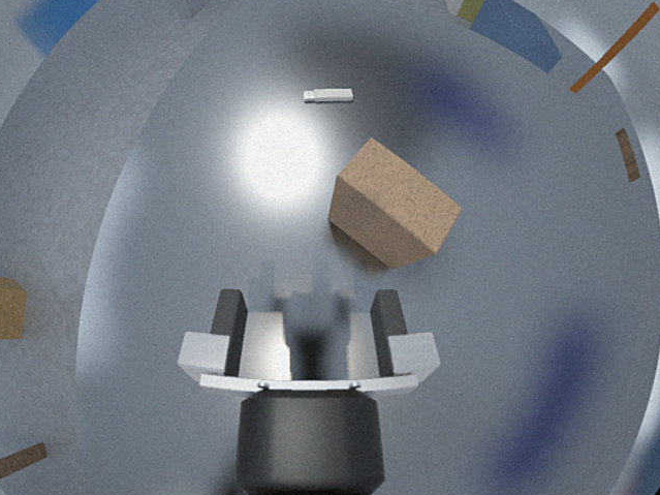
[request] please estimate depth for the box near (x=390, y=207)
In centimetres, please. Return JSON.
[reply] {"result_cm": 14.6}
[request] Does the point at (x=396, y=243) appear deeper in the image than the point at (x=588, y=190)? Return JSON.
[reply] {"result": false}
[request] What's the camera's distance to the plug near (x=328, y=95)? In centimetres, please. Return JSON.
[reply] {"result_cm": 25.2}
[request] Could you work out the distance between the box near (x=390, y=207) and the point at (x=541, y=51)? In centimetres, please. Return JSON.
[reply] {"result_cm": 212.1}
